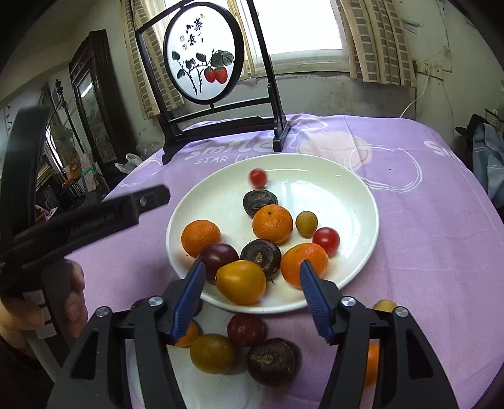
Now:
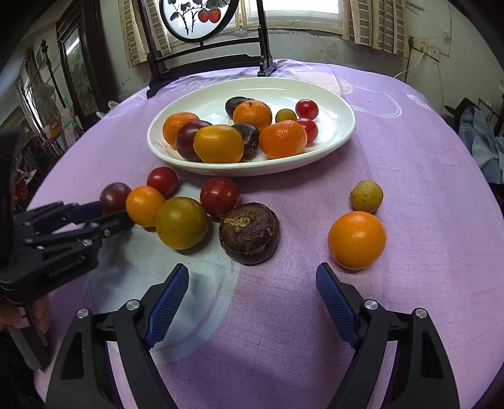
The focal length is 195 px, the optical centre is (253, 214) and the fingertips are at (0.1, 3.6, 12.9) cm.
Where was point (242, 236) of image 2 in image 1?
[266, 373]
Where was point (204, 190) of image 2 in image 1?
[230, 324]
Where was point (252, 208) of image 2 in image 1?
[275, 346]
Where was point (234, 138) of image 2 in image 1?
[256, 278]
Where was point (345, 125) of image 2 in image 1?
[368, 225]
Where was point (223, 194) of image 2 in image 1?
[248, 335]
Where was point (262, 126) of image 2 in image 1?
[283, 239]
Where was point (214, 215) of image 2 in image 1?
[241, 345]
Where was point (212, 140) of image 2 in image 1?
[235, 282]
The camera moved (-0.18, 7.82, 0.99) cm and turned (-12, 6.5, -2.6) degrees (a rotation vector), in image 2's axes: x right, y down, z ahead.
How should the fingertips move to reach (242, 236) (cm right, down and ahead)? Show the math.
Same point in image 1: (266, 373)
Lens distortion: too large to triangulate
Depth by eye ≈ 11.9 cm
Right of the camera = (x - centre x) * depth / focal length = (242 - 253) * 11.9 / 195 = -0.7 cm
Down from the camera = (y - centre y) * depth / focal length = (236 - 214) * 11.9 / 195 = 1.3 cm
Offset = (right, down, depth) - fingertips = (-0.7, 1.3, 11.9) - (0.1, 3.6, 12.9) = (-0.8, -2.3, -1.0) cm
Between the fingers? no
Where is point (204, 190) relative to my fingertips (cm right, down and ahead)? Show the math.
Same point in image 1: (230, 324)
Lens distortion: too large to triangulate
Depth by eye ≈ 14.1 cm
Right of the camera = (x - centre x) * depth / focal length = (204 - 253) * 14.1 / 195 = -3.5 cm
Down from the camera = (y - centre y) * depth / focal length = (190 - 214) * 14.1 / 195 = -1.7 cm
Offset = (right, down, depth) - fingertips = (-3.5, -1.7, 14.1) - (0.1, 3.6, 12.9) = (-3.6, -5.3, 1.2) cm
Between the fingers? no
